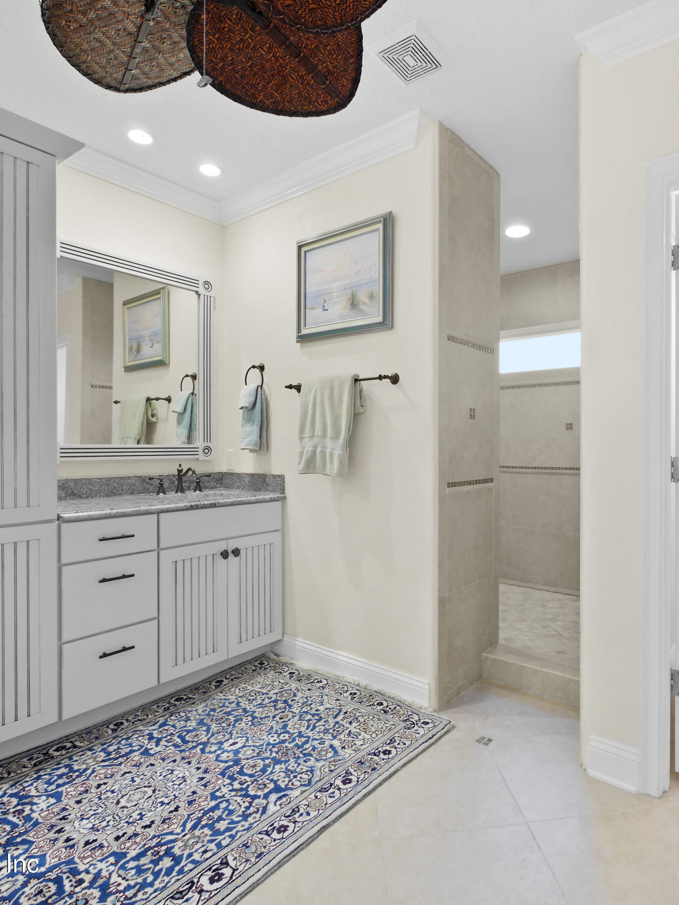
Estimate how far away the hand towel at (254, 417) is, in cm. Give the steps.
Edges: (252, 385), (253, 450)
Actual span ≈ 36.1 cm
Span in the image = √((253 − 252)² + (450 − 385)²) = 65 px
Focal length ≈ 490 px
Distance from the camera = focal length × actual span / span in the image = 490 × 36.1 / 65 = 272.1 cm
